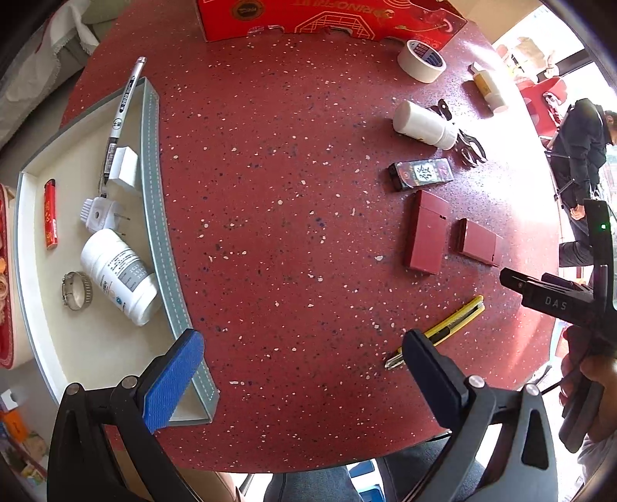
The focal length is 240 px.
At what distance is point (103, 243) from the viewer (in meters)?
0.122

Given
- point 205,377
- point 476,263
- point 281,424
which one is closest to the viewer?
point 205,377

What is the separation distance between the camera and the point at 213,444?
17.1cm

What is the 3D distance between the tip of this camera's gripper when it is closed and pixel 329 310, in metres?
0.055

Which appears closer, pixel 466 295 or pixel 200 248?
pixel 200 248

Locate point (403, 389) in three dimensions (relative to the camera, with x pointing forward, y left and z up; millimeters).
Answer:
(192, -98, -121)

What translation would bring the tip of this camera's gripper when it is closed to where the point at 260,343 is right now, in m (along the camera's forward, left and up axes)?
(0.046, 0.032, -0.027)

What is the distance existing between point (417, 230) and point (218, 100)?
8.13 inches

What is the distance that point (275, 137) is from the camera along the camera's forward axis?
173mm

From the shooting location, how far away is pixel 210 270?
170 millimetres

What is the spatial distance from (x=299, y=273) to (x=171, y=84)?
0.227 m

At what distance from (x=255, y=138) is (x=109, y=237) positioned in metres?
0.137

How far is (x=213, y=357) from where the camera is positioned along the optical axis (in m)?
0.172

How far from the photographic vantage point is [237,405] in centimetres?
17.4

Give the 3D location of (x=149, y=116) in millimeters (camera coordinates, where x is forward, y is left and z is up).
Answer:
(136, 125, 121)

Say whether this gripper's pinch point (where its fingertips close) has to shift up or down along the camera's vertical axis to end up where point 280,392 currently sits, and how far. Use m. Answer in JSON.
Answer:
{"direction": "down", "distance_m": 0.073}

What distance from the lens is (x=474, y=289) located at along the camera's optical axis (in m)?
0.199

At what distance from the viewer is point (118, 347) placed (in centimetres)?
15.4

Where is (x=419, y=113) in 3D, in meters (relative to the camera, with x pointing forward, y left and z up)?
(0.153, -0.099, 0.127)

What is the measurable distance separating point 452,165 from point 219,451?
1.234ft

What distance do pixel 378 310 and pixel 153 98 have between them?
0.892ft

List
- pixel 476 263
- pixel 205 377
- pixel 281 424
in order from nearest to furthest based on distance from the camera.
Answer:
pixel 205 377 → pixel 281 424 → pixel 476 263

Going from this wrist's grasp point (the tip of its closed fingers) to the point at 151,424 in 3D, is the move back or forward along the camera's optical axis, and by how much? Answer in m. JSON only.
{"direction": "back", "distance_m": 0.078}

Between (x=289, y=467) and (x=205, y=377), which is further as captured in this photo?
(x=289, y=467)

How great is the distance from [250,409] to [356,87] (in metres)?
0.312

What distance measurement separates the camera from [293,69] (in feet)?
0.565
